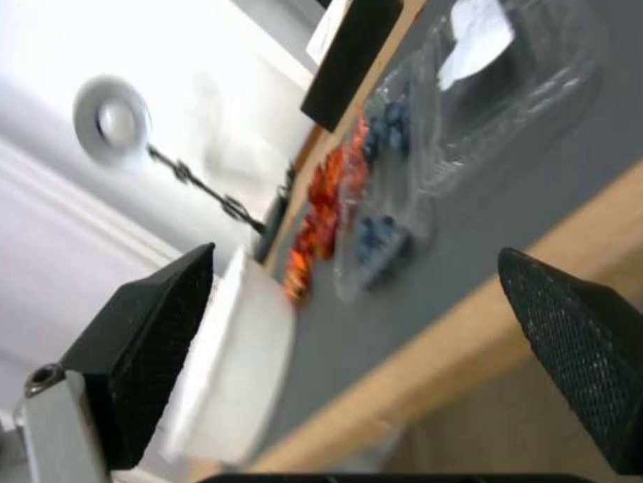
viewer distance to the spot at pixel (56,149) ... 106.3 cm
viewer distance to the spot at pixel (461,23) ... 27.8 cm
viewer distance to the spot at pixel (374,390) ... 24.4 cm
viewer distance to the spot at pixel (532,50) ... 22.5 cm
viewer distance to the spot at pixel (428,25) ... 43.2 cm
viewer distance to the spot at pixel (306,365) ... 36.9 cm
